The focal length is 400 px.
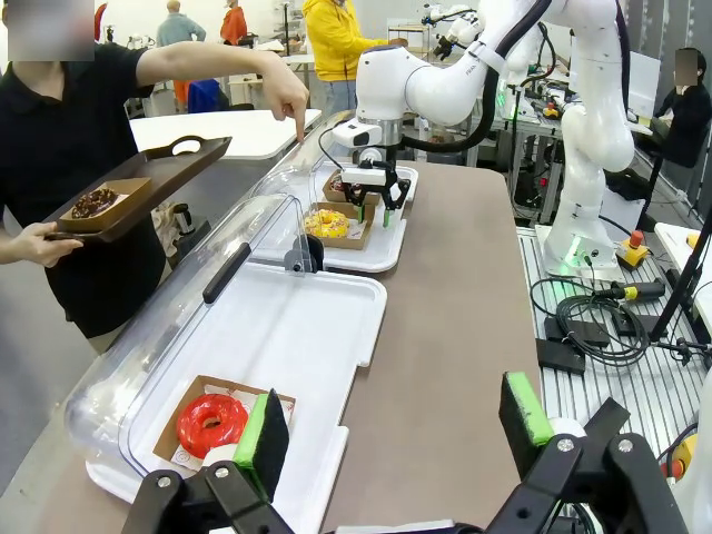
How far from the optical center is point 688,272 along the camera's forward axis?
0.533 m

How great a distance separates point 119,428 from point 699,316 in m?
1.200

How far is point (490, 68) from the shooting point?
0.555 m

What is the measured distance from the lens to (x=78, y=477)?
38.5 cm

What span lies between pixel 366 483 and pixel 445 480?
0.091 m

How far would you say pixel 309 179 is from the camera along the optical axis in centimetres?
64.4

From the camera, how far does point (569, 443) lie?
8.7cm

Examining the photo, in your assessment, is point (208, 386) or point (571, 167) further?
point (571, 167)

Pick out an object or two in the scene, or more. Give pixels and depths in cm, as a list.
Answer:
- red donut [213, 423]: 44.2 cm

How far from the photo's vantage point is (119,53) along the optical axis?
623mm

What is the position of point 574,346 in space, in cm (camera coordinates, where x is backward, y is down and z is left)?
(-73.0, 15.0, -44.8)

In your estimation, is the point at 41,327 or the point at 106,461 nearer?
the point at 106,461

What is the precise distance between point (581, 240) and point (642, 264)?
263mm

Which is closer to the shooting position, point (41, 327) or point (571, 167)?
point (571, 167)

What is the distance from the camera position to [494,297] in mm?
665

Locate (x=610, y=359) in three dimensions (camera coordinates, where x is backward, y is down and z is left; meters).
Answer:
(-0.680, 0.173, -0.509)

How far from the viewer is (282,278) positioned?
68.4 cm

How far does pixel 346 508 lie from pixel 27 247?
599mm
